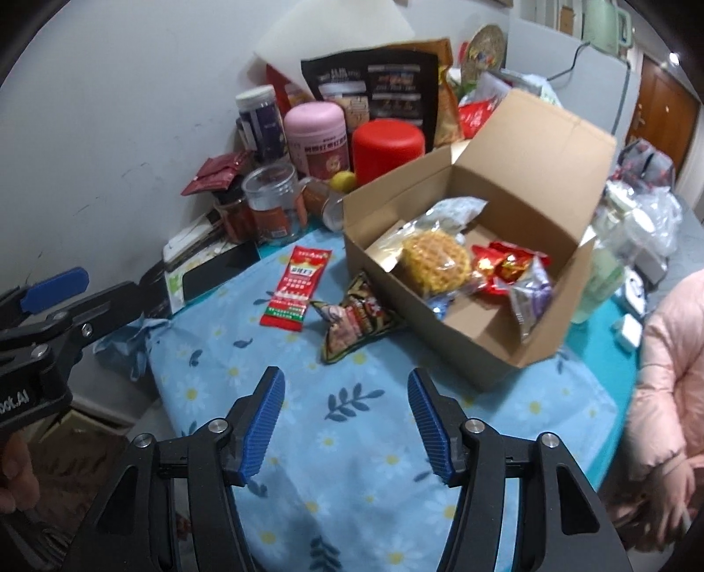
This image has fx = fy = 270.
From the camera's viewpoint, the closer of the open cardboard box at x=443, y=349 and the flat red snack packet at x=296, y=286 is the open cardboard box.
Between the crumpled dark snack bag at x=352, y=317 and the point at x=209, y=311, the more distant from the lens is the point at x=209, y=311.
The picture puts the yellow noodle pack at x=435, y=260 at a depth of 11.6 inches.
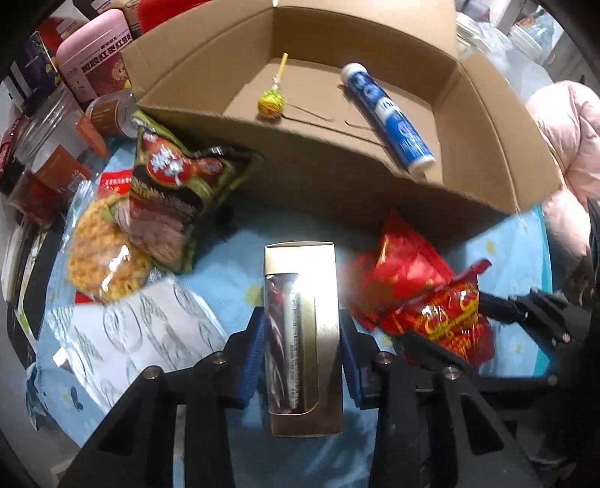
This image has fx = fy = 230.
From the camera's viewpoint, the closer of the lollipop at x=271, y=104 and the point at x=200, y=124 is the point at x=200, y=124.
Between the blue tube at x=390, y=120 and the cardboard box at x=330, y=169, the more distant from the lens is the blue tube.
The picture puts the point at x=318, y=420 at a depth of 3.1 inches.
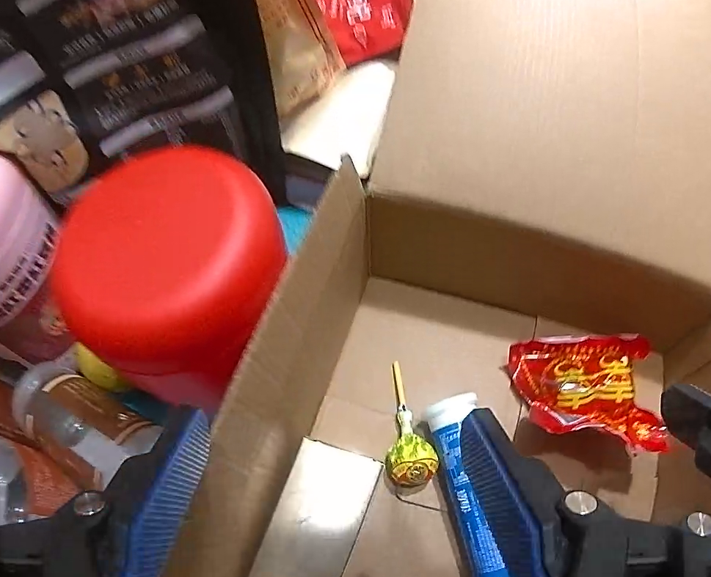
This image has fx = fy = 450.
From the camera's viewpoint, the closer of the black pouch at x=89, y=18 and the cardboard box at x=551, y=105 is the black pouch.
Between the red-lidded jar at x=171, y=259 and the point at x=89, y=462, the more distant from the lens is the point at x=89, y=462.
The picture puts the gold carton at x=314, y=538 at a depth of 7.8 inches.
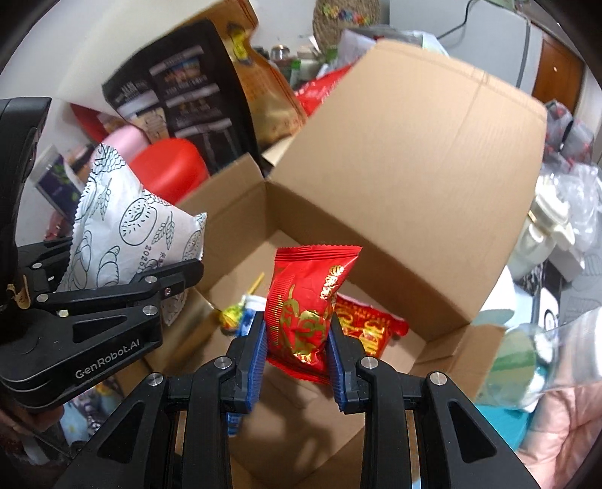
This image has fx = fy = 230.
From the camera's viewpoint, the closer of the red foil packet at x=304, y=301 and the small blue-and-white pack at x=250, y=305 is the red foil packet.
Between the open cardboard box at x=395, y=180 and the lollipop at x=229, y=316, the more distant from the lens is the lollipop.
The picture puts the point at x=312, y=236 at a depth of 9.6 inches.
